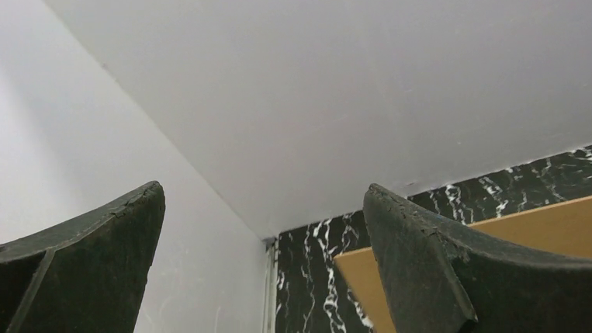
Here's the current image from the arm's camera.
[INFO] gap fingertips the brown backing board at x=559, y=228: 0.251 m.
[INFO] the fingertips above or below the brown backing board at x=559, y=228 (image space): Above.
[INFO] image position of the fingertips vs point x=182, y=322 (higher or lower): Higher.
